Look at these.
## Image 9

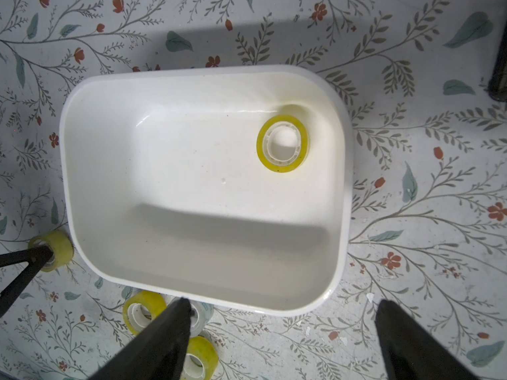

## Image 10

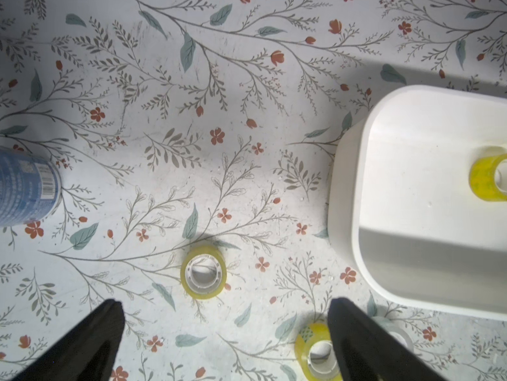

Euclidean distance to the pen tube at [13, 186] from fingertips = 8 inches
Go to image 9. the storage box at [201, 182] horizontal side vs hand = left
